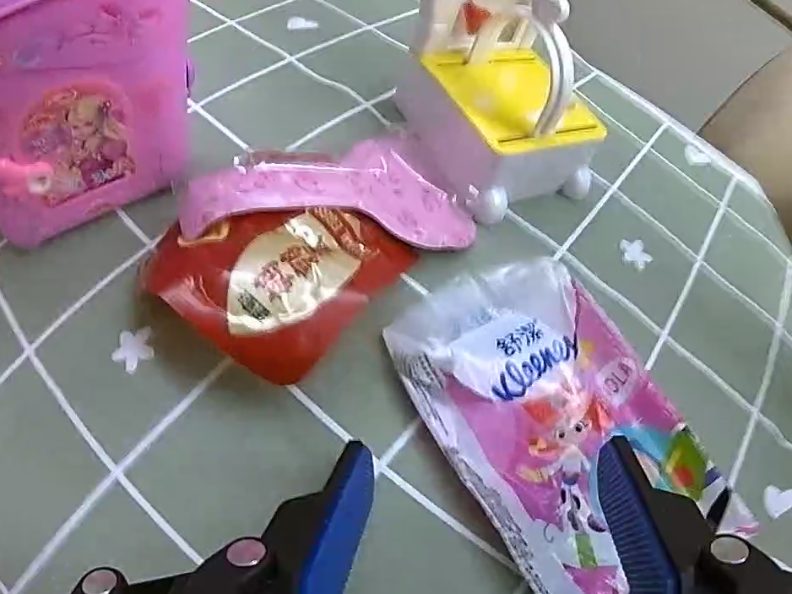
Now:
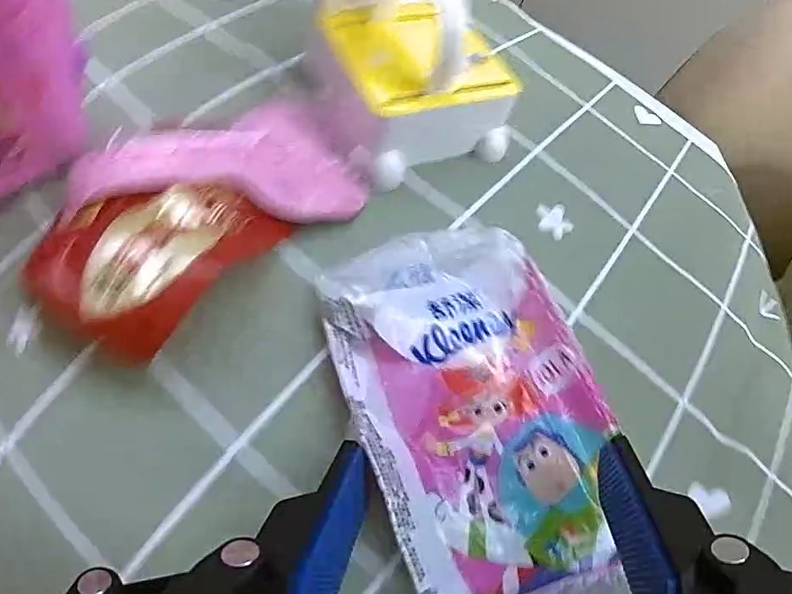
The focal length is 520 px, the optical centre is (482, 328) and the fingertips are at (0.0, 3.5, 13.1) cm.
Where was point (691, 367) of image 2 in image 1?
[759, 383]
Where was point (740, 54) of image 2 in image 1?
[771, 96]
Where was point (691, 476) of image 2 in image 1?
[766, 481]
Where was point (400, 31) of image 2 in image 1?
[497, 74]
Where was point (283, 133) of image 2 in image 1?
[394, 165]
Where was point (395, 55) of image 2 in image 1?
[497, 96]
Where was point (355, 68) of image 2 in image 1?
[466, 108]
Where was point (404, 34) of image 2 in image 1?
[500, 76]
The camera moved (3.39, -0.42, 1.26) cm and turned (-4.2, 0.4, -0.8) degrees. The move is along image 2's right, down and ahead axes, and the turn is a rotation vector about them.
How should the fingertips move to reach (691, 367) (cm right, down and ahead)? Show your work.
Match in image 1: (759, 383)
Lens distortion: too large to triangulate
Estimated depth ≈ 17.5 cm
Right of the camera ≈ 7.5 cm
Down from the camera ≈ 1.4 cm
Offset = (right, down, depth) − fingertips = (7.5, 1.4, 17.5) − (0.0, 3.5, 13.1) = (7.5, -2.1, 4.4) cm
Between the fingers? no
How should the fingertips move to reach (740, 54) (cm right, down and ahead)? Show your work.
Match in image 1: (771, 96)
Lens distortion: too large to triangulate
Estimated depth ≈ 23.0 cm
Right of the camera ≈ 14.1 cm
Down from the camera ≈ -14.9 cm
Offset = (right, down, depth) − fingertips = (14.1, -14.9, 23.0) − (0.0, 3.5, 13.1) = (14.1, -18.4, 9.9) cm
Between the fingers? no
